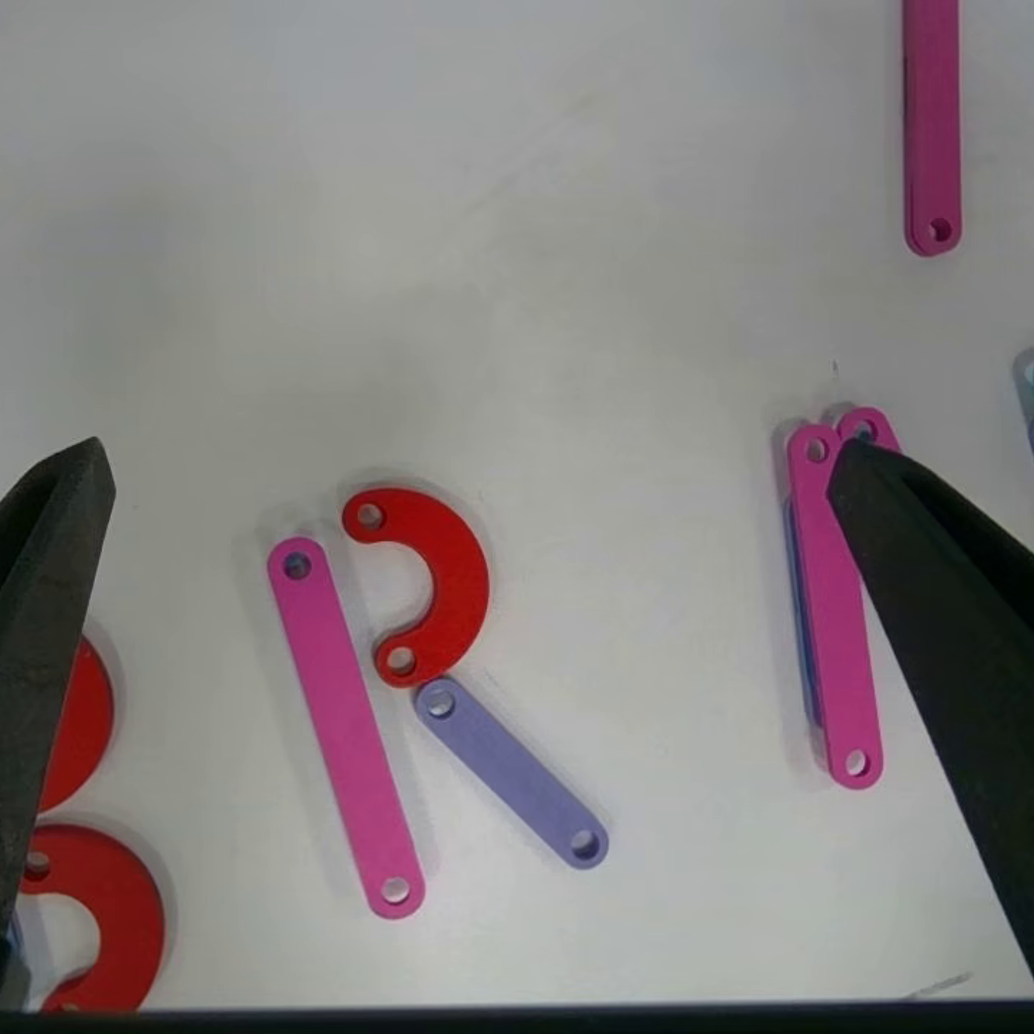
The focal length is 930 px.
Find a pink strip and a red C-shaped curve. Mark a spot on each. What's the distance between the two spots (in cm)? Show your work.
Pink strip: at (309, 608), depth ≈ 30.9 cm
Red C-shaped curve: at (392, 514), depth ≈ 32.1 cm
Gap across the image ≈ 4.1 cm
Depth gap = 32.1 - 30.9 = 1.2 cm
Total distance = √(gap across the image² + depth gap²) = √(4.1² + 1.2²) = 4.3 cm
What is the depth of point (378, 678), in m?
0.322
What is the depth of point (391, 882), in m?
0.315
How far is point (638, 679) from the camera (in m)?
0.331
